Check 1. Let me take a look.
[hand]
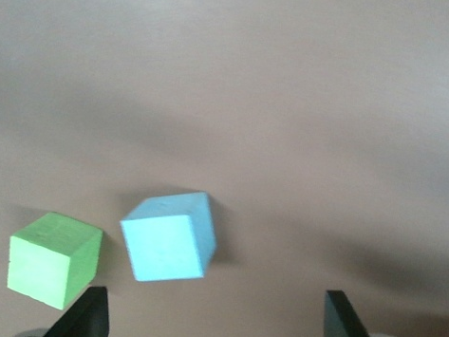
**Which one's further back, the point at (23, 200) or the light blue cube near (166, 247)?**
point at (23, 200)

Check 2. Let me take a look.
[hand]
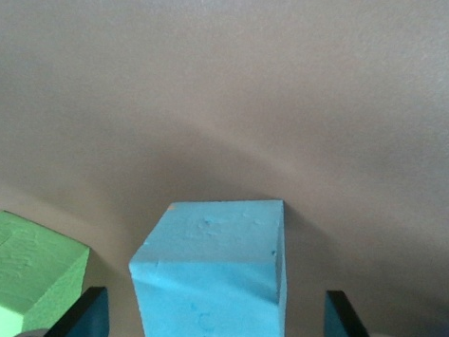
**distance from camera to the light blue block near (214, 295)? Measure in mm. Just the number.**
151

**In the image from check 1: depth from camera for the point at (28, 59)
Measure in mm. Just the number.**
353

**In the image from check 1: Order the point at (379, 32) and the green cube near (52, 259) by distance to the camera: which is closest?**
point at (379, 32)

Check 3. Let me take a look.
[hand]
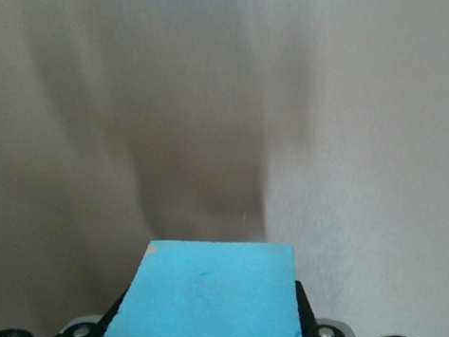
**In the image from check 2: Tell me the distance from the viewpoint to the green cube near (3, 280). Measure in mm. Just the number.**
188

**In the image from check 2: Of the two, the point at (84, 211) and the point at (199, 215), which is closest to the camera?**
point at (199, 215)

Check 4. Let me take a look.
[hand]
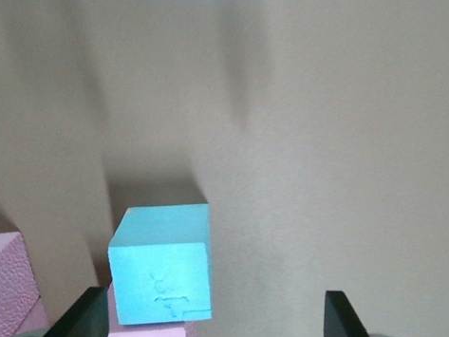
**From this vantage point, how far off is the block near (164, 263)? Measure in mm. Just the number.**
209

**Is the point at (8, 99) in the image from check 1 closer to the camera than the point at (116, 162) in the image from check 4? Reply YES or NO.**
NO

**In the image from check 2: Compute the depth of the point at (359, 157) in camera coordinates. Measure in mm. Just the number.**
179

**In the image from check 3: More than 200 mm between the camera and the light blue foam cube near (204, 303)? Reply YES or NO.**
NO

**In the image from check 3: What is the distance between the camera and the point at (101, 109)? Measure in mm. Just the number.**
204

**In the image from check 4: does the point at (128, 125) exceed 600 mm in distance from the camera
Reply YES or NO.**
NO

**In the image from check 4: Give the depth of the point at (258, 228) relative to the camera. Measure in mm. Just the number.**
287

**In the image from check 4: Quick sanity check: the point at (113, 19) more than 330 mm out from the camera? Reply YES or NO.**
NO

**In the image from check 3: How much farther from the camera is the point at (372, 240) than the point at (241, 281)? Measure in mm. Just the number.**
73

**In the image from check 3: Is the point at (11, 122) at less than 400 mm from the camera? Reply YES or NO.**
YES

